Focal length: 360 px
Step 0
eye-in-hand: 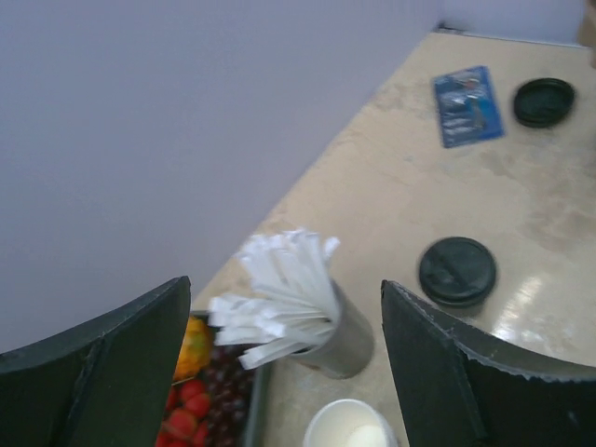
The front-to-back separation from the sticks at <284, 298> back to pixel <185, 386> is fourteen centimetres.
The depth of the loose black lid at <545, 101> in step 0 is sixty centimetres.
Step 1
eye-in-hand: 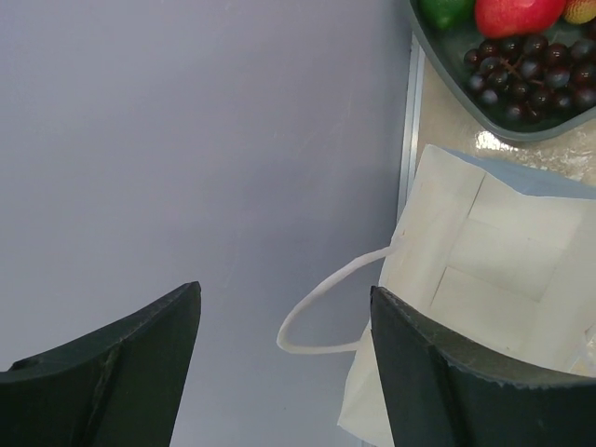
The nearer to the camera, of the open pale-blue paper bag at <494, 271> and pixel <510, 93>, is pixel <510, 93>.
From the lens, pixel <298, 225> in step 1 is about thirty-three centimetres away.
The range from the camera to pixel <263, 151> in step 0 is sixty-seven centimetres.
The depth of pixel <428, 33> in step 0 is eighty-five centimetres.
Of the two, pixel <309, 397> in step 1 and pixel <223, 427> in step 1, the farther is pixel <309, 397> in step 1.
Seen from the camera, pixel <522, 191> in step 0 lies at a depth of fifty-six centimetres.
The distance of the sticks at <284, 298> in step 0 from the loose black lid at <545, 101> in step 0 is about fifty-five centimetres.
